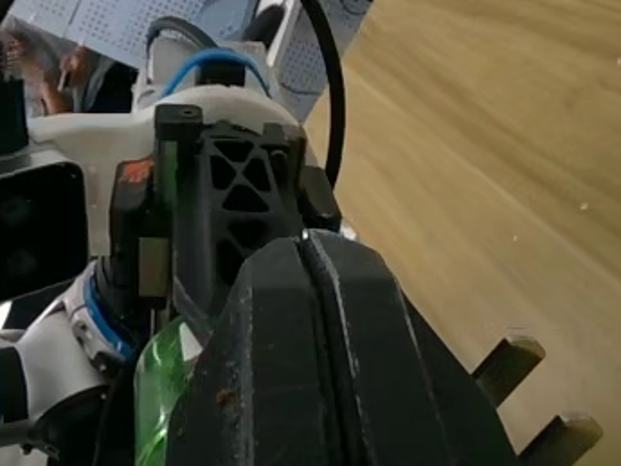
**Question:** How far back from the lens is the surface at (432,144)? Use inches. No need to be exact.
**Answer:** Roughly 22in.

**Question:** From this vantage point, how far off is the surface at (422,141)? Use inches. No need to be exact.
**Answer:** Somewhere near 23in.

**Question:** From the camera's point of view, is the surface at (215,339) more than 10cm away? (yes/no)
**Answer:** no

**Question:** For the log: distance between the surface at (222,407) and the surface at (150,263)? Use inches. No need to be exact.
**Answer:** It's about 5in.

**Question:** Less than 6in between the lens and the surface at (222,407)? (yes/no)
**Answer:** yes

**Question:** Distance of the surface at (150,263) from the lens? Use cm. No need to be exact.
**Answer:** Depth: 20cm.

